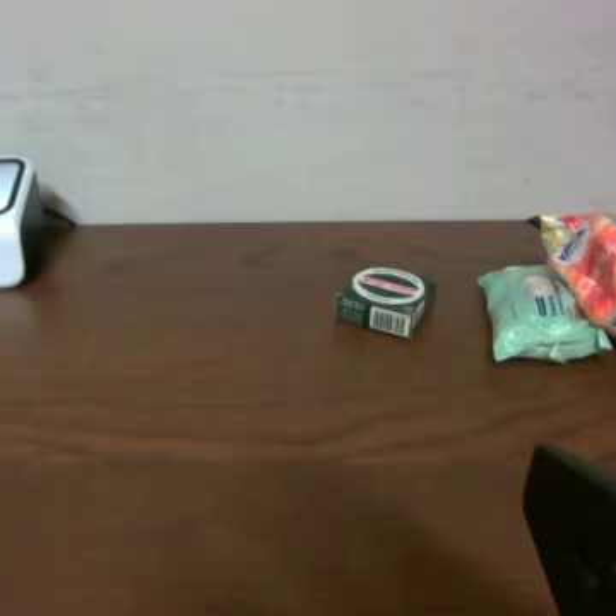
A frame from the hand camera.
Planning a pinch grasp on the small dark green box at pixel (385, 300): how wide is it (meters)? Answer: About 0.064m.
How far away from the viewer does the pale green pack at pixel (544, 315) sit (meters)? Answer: About 0.387m.
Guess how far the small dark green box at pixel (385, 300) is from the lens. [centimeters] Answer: About 42.8cm.
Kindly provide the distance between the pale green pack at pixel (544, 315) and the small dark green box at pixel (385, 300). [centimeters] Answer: About 10.9cm.
